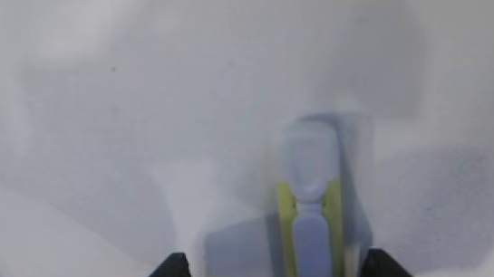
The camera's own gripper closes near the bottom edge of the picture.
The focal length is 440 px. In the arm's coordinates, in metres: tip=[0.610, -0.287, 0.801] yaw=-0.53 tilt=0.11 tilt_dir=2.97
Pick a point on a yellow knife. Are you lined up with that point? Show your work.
Yellow knife: pixel (313, 271)
Spot straight below the gripper: (273, 254)
Error right in the image: about 0.010 m
Error up in the image: about 0.005 m (as if seen from straight overhead; perspective puts the point's pixel below the landing spot)
Image right, in the arm's axes = (cos(yaw), sin(yaw)) = (cos(-0.53), sin(-0.53)) = (0.863, -0.506)
Image up, in the arm's axes = (-sin(yaw), cos(yaw)) = (0.506, 0.863)
Move = error right * image right + error up * image up = 0.010 * (0.863, -0.506) + 0.005 * (0.506, 0.863) = (0.011, -0.001) m
Target = tip + move = (0.610, -0.287) + (0.011, -0.001) = (0.621, -0.288) m
Length of the move = sqrt(0.011^2 + (-0.001)^2) = 0.011 m
Lined up (within 0.02 m)? 0.011 < 0.02, so yes
